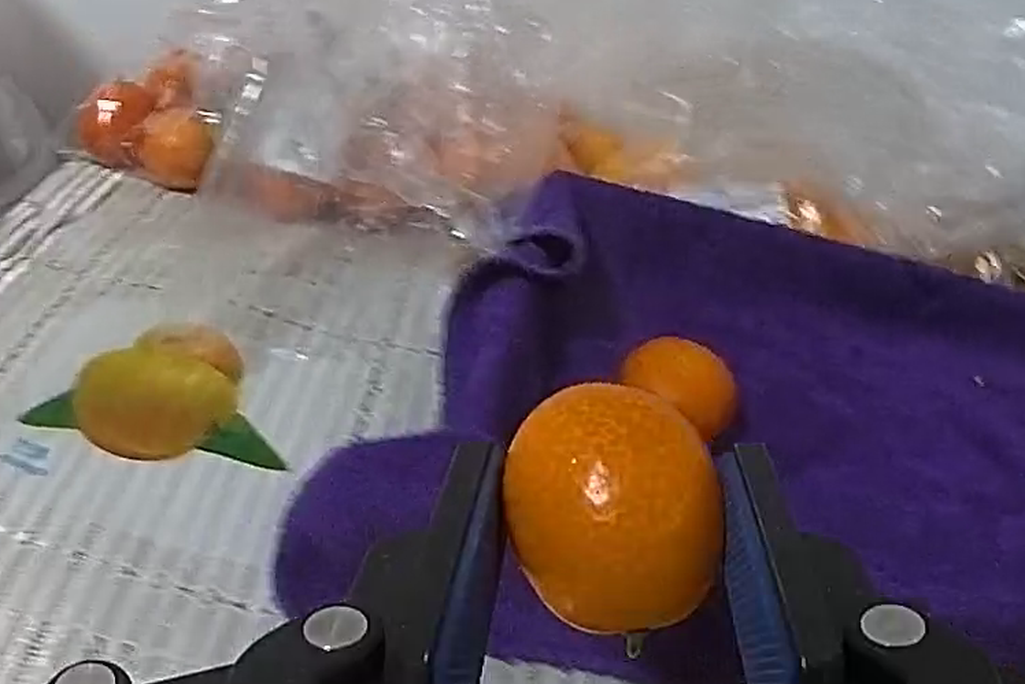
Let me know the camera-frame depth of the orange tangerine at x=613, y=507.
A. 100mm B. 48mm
A.
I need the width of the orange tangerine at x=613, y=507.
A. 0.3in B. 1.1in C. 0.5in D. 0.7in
B.
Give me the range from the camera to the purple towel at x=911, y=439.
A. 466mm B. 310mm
B.
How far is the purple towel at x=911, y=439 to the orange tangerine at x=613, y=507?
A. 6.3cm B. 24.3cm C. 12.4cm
B.
